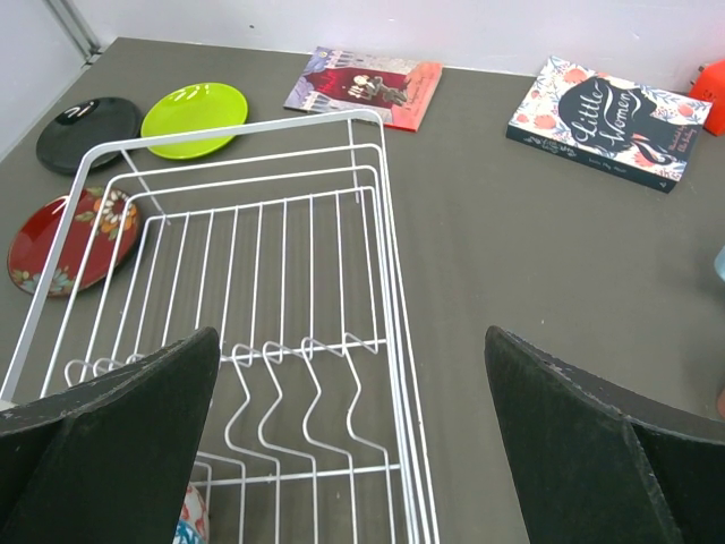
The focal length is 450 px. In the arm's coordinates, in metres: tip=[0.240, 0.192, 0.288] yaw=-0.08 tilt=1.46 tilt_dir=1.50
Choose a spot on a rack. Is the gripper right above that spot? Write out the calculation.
Rack: at (273, 249)
Spot straight below the gripper: (390, 476)
Gap right in the image ~ -0.124 m
Gap up in the image ~ 0.241 m
Image right, in the arm's axes = (cos(yaw), sin(yaw)) = (cos(-0.08), sin(-0.08)) = (0.997, -0.080)
Image up, in the arm's axes = (-sin(yaw), cos(yaw)) = (0.080, 0.997)
Move = gap right * image right + gap up * image up = -0.124 * (0.997, -0.080) + 0.241 * (0.080, 0.997) = (-0.104, 0.250) m
Target = tip + move = (0.240, 0.192) + (-0.104, 0.250) = (0.136, 0.442) m
Distance to move = sqrt((-0.104)**2 + 0.250**2) = 0.271 m
Lined up (within 0.02 m)? 0.271 >= 0.02, so no
